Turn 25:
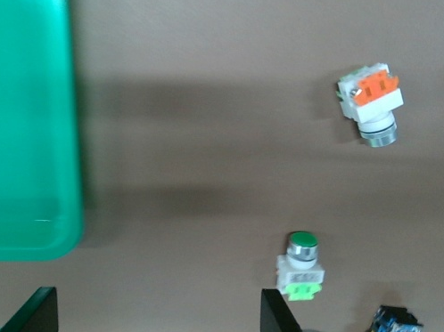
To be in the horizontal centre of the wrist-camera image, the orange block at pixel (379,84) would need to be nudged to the left.
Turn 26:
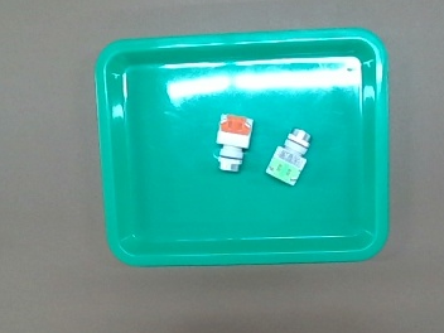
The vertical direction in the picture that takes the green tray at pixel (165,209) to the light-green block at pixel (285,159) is up.
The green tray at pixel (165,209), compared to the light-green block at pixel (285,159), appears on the left side in the image.
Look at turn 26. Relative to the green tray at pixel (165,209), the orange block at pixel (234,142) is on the right in the image.
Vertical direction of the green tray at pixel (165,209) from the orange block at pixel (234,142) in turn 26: down
